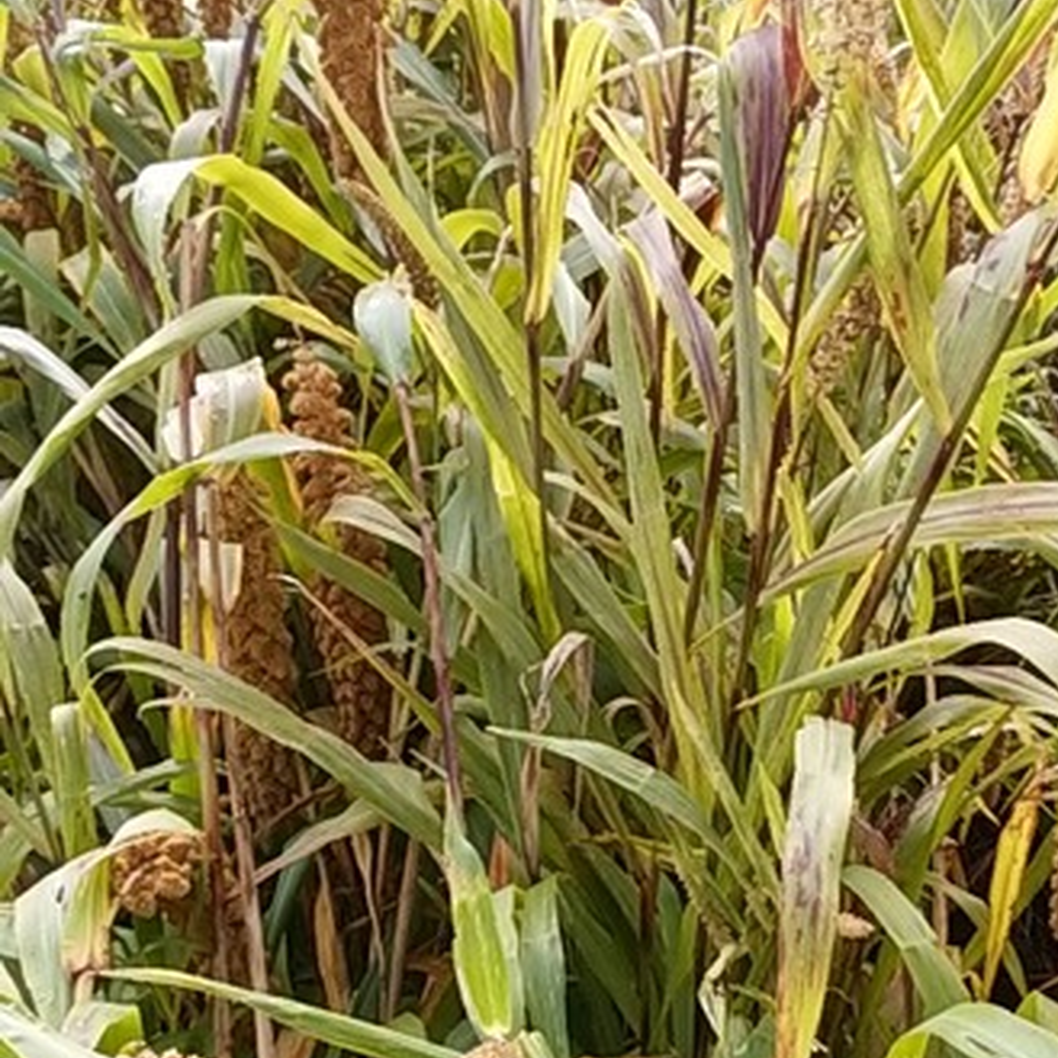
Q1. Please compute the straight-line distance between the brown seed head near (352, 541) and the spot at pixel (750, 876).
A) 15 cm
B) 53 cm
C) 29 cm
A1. C) 29 cm

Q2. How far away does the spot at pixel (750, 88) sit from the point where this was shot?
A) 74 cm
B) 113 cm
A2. B) 113 cm

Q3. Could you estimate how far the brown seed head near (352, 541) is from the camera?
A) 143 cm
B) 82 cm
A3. A) 143 cm

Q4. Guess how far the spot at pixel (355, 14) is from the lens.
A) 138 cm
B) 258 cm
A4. A) 138 cm

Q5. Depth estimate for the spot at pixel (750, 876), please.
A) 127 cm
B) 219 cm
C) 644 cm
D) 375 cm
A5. A) 127 cm

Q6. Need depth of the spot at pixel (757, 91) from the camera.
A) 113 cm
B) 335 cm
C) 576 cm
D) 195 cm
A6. A) 113 cm

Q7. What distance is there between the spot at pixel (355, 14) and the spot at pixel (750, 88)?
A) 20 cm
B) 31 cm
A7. B) 31 cm

